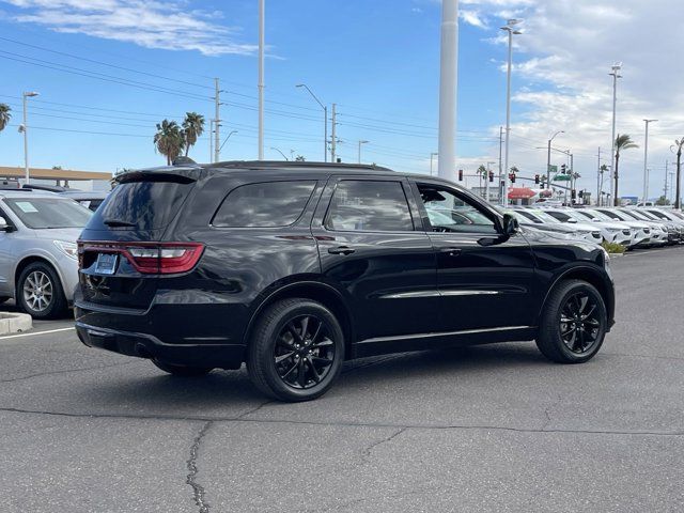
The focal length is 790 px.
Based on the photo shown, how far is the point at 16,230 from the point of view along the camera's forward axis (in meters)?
11.0

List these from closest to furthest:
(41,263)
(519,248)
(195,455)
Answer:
(195,455) < (519,248) < (41,263)

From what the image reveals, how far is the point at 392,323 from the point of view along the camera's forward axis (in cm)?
632

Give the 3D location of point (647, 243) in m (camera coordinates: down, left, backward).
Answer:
(-0.51, -11.59, -29.83)

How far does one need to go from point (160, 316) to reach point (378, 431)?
1687 millimetres

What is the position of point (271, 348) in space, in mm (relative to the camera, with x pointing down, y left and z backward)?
(672, 509, -5707)

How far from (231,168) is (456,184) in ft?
7.23

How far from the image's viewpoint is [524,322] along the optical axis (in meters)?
7.15

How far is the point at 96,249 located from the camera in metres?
5.93

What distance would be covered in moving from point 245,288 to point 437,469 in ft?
6.36

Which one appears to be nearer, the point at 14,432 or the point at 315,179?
the point at 14,432

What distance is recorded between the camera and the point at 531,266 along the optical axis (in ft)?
23.4

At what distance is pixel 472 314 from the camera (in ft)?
22.2

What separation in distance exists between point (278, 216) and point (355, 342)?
3.81ft

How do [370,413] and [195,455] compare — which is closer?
[195,455]

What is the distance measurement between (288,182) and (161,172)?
3.16 ft

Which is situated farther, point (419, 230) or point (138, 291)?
point (419, 230)

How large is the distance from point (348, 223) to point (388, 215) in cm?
41

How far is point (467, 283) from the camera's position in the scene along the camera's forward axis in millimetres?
6727

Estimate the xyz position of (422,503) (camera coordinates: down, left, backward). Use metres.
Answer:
(1.25, -0.41, -3.97)

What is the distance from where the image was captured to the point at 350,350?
6211mm

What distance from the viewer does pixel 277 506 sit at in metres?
3.94

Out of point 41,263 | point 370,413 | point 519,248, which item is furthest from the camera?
point 41,263
